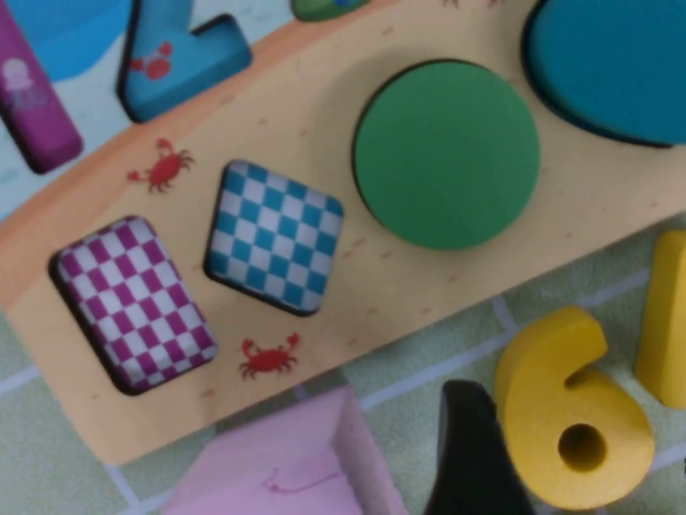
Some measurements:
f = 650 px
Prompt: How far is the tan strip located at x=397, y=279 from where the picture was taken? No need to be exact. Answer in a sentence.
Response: That's 130 mm.

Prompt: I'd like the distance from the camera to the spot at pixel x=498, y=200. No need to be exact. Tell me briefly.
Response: Somewhere near 119 mm.

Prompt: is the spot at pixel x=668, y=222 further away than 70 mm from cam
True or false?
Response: True

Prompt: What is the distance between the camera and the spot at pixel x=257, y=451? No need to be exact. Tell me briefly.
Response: Roughly 123 mm from the viewpoint.

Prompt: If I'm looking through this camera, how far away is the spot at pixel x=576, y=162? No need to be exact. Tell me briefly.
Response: Maybe 123 mm.

